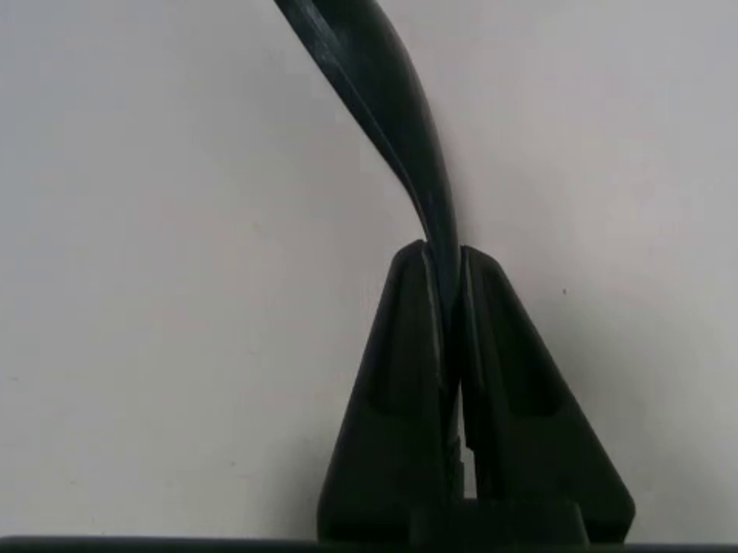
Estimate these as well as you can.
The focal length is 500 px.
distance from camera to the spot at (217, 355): 0.145 meters
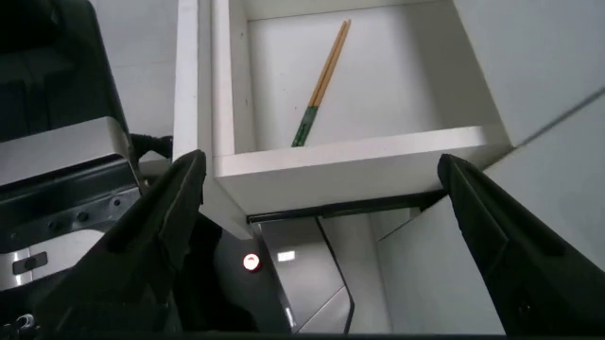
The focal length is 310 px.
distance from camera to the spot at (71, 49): 0.365 meters
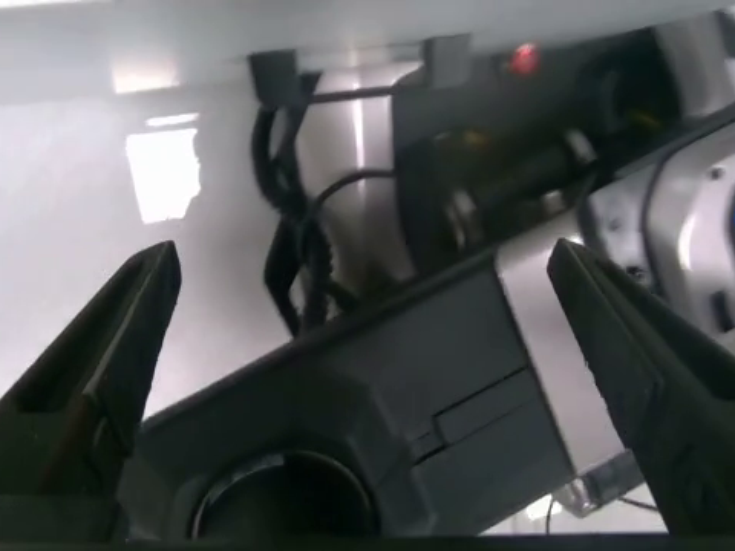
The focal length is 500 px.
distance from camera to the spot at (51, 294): 0.551 meters
